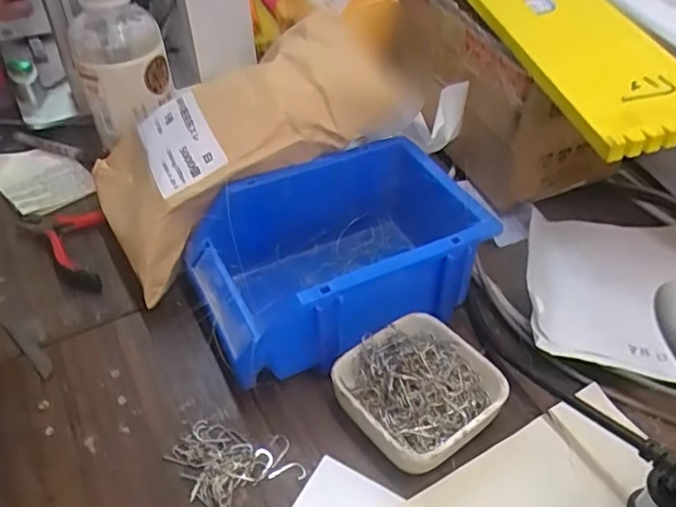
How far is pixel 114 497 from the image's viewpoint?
1.092 ft

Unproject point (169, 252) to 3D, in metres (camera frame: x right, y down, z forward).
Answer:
(-0.116, -0.001, 0.418)

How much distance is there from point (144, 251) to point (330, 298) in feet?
0.499

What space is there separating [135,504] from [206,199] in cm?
19.4

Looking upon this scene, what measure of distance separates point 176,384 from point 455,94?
30.3cm

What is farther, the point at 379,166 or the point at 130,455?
the point at 379,166

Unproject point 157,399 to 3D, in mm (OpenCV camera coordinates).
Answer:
(-112, 91, 376)

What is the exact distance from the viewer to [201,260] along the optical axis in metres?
0.414

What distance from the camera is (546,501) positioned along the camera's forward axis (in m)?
0.327

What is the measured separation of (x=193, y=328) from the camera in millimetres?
423

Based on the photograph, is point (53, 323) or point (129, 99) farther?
point (129, 99)

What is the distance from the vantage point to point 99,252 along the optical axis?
480mm

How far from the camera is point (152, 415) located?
1.211ft

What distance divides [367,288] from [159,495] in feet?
0.533

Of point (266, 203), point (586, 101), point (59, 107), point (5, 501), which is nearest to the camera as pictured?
point (5, 501)

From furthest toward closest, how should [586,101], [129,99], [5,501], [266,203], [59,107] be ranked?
[59,107]
[129,99]
[266,203]
[586,101]
[5,501]

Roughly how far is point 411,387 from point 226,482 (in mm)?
118

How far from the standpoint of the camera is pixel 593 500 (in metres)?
0.331

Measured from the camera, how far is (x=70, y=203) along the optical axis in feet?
1.731

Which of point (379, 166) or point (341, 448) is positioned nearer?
point (341, 448)

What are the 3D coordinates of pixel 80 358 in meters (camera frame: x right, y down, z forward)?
(-0.171, 0.070, 0.401)

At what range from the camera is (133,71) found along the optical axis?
504mm

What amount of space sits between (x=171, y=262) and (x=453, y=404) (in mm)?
213
